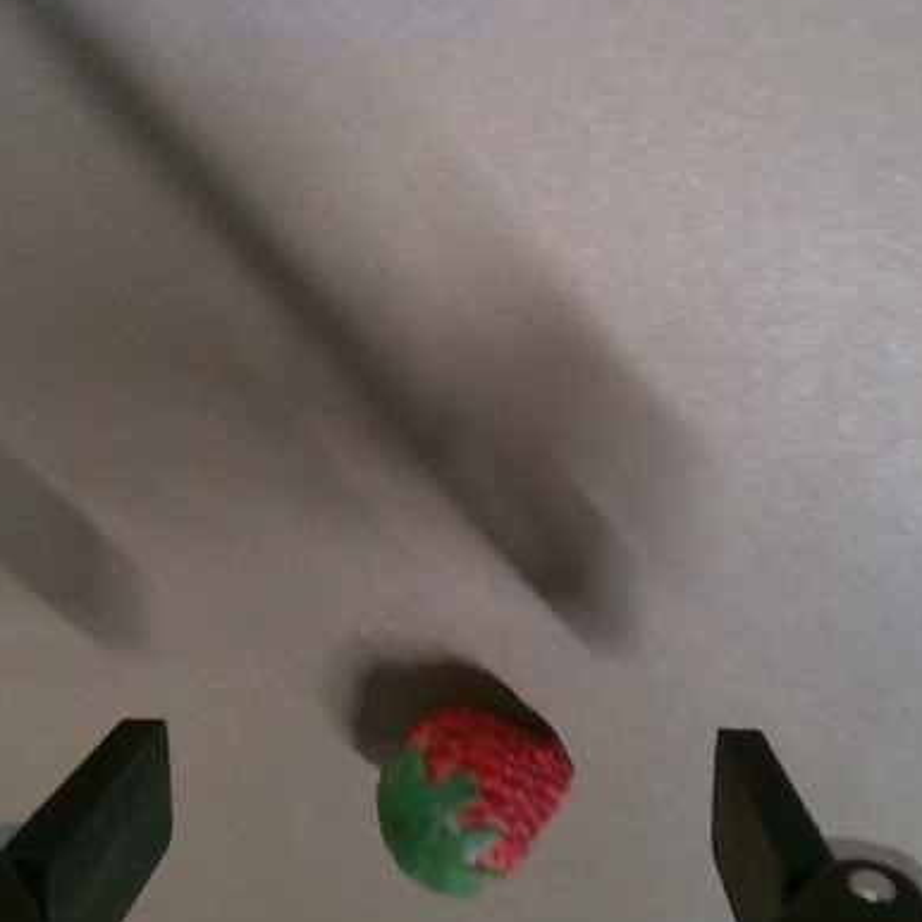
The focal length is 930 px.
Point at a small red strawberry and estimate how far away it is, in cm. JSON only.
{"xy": [471, 789], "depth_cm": 16.5}
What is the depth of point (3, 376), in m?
0.152
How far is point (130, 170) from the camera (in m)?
0.140
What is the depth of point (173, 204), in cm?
14.2
